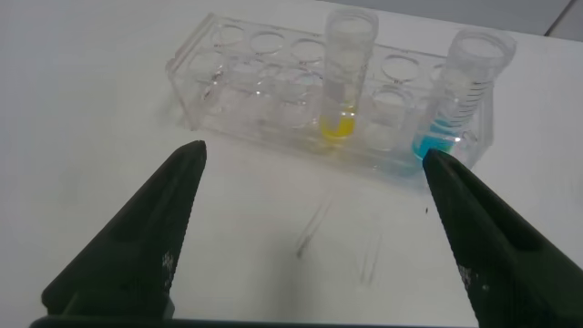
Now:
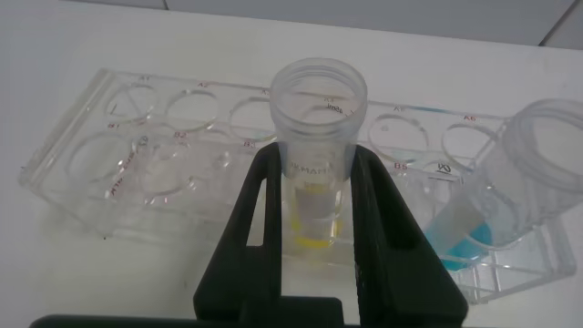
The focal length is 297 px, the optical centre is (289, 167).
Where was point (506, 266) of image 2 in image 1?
hidden
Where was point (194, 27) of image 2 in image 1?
out of view
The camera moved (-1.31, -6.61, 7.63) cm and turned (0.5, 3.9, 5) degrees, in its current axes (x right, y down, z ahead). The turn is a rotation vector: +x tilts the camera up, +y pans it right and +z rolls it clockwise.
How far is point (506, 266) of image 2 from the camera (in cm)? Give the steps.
Same point in image 1: hidden, so can't triangulate
Depth by eye ~ 18.7 cm
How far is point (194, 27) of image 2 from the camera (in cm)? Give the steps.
Same point in image 1: out of view, so can't triangulate
Depth by eye ~ 33.1 cm
